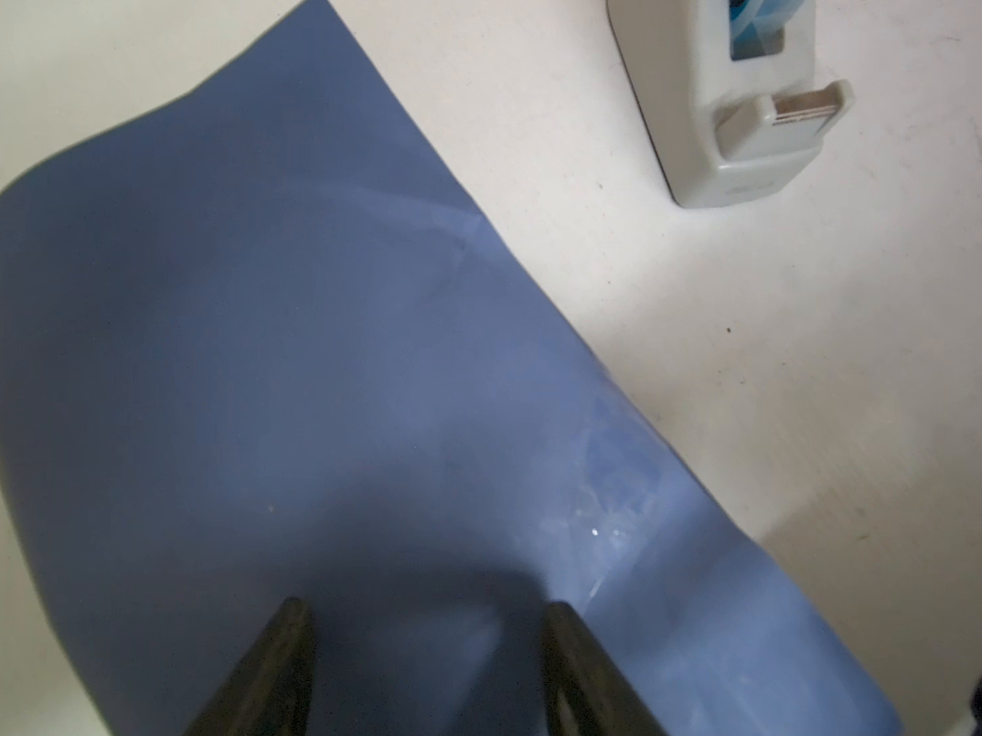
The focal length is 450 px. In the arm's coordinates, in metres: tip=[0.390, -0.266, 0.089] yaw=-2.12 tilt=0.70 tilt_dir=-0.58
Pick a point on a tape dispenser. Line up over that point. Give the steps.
Tape dispenser: pixel (754, 162)
Spot straight below the gripper: (419, 568)
Offset right in the image ≈ 0.127 m
Offset up in the image ≈ 0.141 m
Image right, in the arm's axes = (cos(yaw), sin(yaw)) = (cos(-2.12), sin(-2.12)) = (-0.522, -0.853)
Image up, in the arm's axes = (-sin(yaw), cos(yaw)) = (0.853, -0.522)
Move = offset right · image right + offset up · image up = 0.127 · (-0.522, -0.853) + 0.141 · (0.853, -0.522) = (0.054, -0.182) m
Goal = tip + move = (0.390, -0.266) + (0.054, -0.182) = (0.444, -0.448) m
Length of the move = √(0.054² + (-0.182)²) = 0.190 m
Lined up to begin with (within 0.02 m)? 0.190 ≥ 0.02, so no
